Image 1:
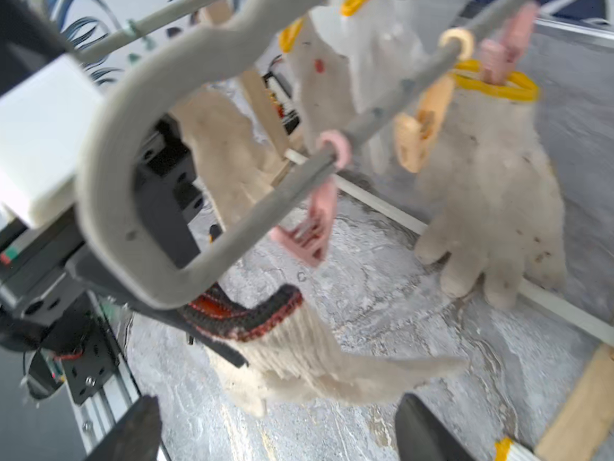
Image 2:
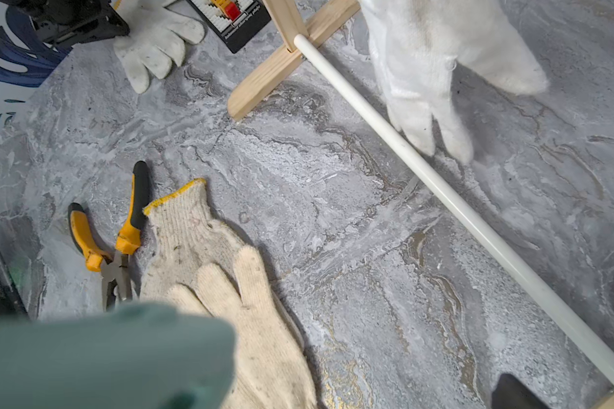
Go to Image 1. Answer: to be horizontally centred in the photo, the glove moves left.
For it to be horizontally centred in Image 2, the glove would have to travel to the left.
